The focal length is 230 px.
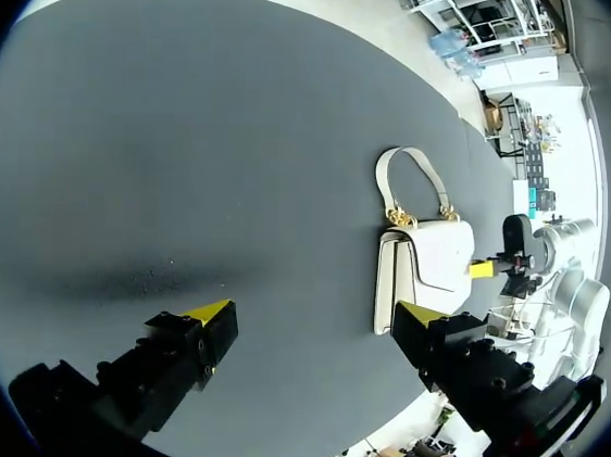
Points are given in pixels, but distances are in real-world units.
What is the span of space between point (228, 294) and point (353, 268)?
13.3 centimetres

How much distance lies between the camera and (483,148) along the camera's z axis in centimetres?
52.6

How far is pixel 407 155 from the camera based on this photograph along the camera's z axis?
28.3cm

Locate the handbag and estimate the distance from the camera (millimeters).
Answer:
(429, 267), 243 millimeters

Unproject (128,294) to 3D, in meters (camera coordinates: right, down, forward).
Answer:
(-0.131, 0.049, 0.128)

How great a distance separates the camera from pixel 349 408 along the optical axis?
26.7cm

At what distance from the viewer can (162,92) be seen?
0.128 metres

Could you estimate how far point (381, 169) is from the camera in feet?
0.817

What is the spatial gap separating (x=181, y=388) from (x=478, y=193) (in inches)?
26.69

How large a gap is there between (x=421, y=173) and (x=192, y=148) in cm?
29.9

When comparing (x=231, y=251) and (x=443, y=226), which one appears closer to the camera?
(x=231, y=251)

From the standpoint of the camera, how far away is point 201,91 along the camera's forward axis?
14.5cm

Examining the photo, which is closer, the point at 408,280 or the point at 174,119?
the point at 174,119

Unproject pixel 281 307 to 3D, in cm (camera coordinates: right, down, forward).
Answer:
(-2.2, 7.1, 19.7)

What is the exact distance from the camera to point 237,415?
0.176 m

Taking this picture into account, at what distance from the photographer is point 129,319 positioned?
0.418 feet

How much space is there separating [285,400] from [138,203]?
0.242 meters

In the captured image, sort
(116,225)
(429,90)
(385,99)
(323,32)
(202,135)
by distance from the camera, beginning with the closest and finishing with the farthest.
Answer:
(116,225) → (202,135) → (323,32) → (385,99) → (429,90)
